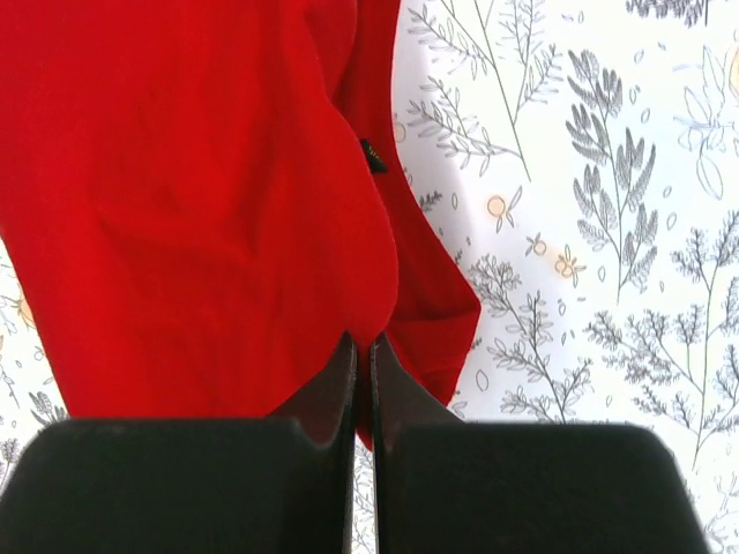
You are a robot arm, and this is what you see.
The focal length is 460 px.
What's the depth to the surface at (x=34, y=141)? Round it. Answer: Somewhere near 8 inches.
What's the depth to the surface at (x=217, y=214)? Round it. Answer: Somewhere near 8 inches.
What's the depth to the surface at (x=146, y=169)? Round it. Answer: Somewhere near 8 inches.
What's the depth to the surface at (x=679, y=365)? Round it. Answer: Somewhere near 8 inches.
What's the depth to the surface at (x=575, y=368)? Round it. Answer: Somewhere near 8 inches.
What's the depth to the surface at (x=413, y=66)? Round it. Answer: Somewhere near 8 inches.
